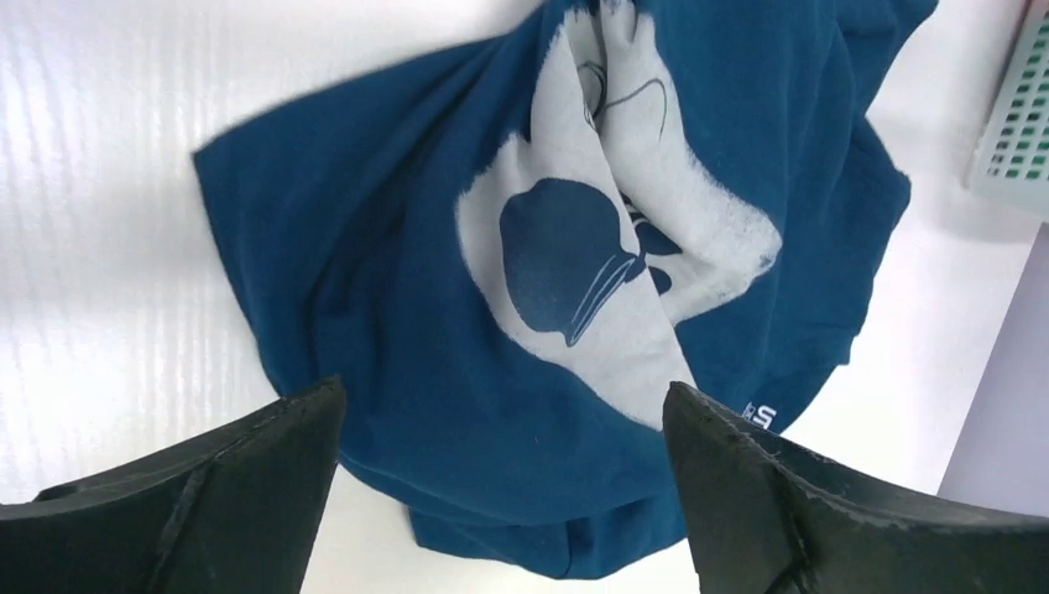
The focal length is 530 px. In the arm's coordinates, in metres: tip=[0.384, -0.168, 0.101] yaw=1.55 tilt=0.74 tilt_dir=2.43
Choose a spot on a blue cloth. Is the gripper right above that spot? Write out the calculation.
Blue cloth: pixel (565, 217)
Where the gripper would land: (417, 323)
Gap right in the picture: about 0.056 m
Gap up in the picture: about 0.037 m
Picture right, in the arm's axes = (cos(yaw), sin(yaw)) = (cos(1.55), sin(1.55)) = (0.021, 1.000)
Picture up, in the arm's axes = (-sin(yaw), cos(yaw)) = (-1.000, 0.021)
Move = gap right * picture right + gap up * picture up = 0.056 * (0.021, 1.000) + 0.037 * (-1.000, 0.021) = (-0.036, 0.057) m
New position = tip + move = (0.384, -0.168) + (-0.036, 0.057) = (0.348, -0.111) m
Length of the move = sqrt((-0.036)^2 + 0.057^2) = 0.067 m
Lined up (within 0.02 m)? 0.067 >= 0.02, so no
